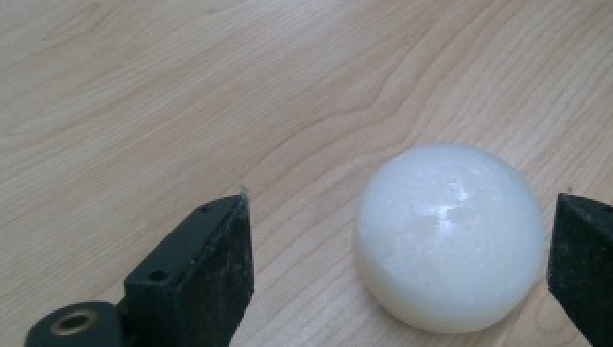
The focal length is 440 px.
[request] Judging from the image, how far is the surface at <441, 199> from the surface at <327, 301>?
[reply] around 6.1 cm
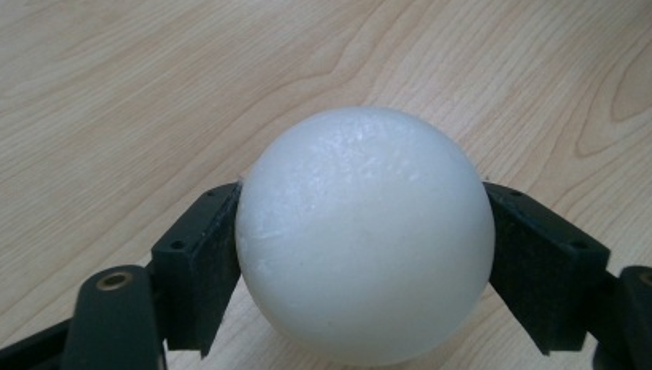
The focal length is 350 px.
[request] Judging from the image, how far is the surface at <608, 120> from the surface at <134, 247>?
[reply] around 23.3 cm
